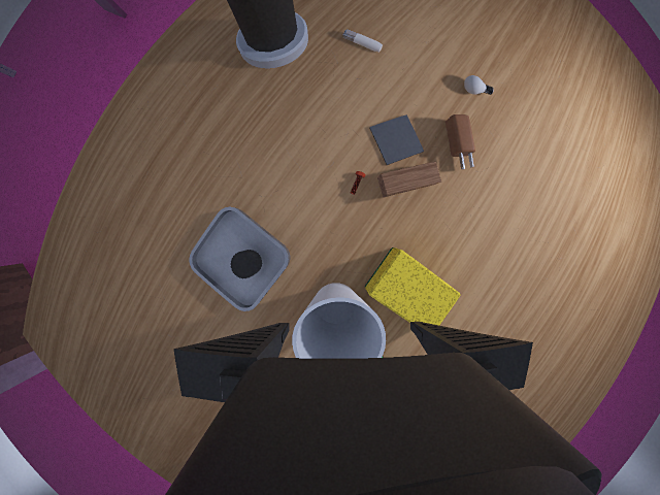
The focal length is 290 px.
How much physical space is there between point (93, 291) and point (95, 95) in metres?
1.724

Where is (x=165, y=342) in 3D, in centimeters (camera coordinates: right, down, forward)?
(-21.6, 12.5, 32.4)

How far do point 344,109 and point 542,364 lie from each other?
0.453 metres

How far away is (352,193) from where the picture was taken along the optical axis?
0.306 meters

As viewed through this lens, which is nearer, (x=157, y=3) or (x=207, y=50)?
(x=207, y=50)

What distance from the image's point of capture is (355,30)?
11.80 inches

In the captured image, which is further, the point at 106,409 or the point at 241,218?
the point at 106,409

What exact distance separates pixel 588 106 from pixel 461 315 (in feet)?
1.366

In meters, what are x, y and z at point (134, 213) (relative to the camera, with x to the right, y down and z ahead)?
(-0.252, -0.043, 0.313)

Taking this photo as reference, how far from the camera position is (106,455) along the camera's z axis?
1.350 meters

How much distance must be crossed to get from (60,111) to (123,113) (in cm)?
191.5

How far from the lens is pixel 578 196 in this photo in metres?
0.313

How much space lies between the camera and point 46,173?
1219mm

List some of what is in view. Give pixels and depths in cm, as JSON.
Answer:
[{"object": "tile", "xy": [396, 139], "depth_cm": 30.6}, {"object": "sponge", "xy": [410, 289], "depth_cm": 28.1}, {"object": "tray", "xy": [221, 250], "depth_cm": 31.4}, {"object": "cup", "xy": [338, 327], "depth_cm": 30.8}, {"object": "block", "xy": [408, 178], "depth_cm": 29.0}, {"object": "cap", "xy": [245, 263], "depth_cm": 28.9}]

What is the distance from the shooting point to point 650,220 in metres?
0.316

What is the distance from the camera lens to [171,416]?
1.088 feet

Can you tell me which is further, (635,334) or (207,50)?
(635,334)

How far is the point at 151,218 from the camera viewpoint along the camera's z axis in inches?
12.36
